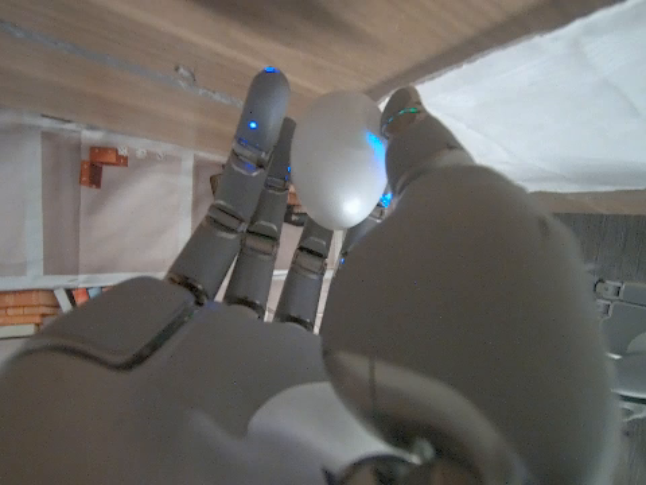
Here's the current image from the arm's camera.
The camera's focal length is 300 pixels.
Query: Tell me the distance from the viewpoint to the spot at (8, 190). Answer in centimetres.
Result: 37.0 centimetres
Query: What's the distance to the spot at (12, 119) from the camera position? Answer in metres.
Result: 0.367 metres
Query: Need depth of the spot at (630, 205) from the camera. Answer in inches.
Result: 20.9 inches
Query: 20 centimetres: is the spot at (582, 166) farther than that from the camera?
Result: yep
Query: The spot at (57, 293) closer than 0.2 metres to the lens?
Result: nope
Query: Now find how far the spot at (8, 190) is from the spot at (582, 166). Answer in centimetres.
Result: 68.2 centimetres
